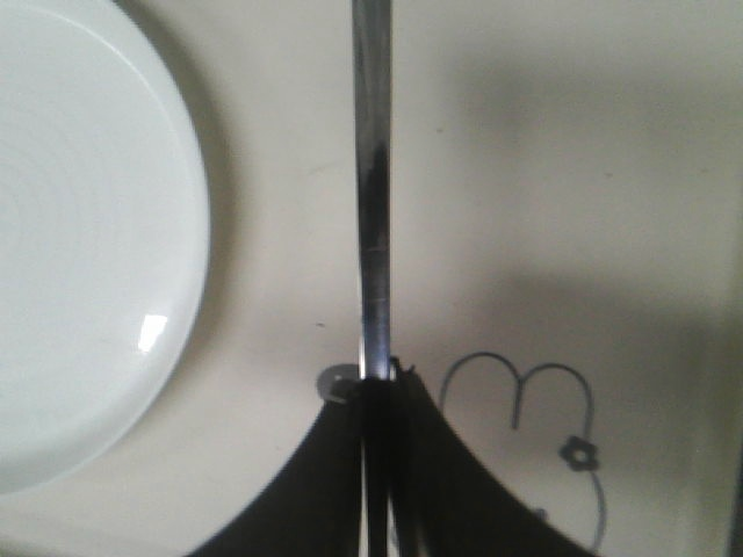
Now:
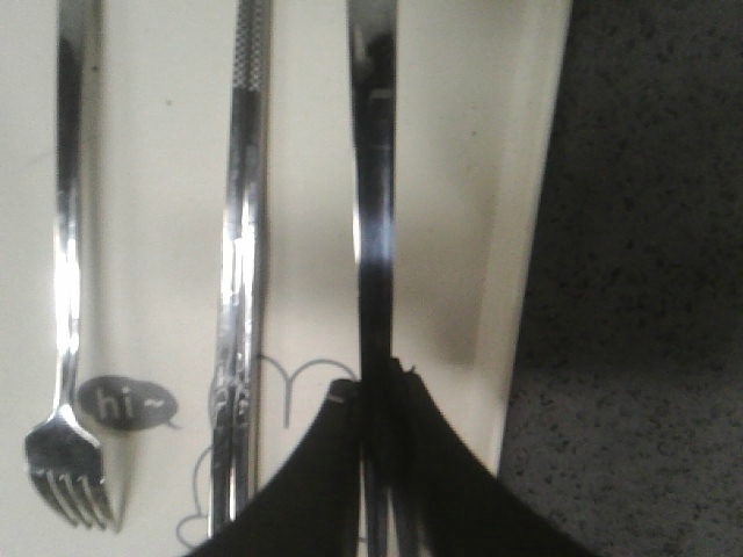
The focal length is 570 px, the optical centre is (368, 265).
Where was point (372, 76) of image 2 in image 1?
moved
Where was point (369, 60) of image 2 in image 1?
moved
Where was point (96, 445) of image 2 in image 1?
hidden
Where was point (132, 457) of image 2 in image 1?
hidden
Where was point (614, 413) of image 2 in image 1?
out of view
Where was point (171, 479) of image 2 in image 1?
hidden
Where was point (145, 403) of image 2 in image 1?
hidden
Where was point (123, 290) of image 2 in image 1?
hidden
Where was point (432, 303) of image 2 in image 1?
[663, 316]
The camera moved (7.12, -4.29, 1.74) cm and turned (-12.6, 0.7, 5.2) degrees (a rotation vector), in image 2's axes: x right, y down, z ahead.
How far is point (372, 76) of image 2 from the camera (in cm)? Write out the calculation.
Same point in image 1: it moved, so can't triangulate
Depth by eye ≈ 8.4 cm
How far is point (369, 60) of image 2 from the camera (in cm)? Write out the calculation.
Same point in image 1: it moved, so can't triangulate
Depth by eye ≈ 8.3 cm
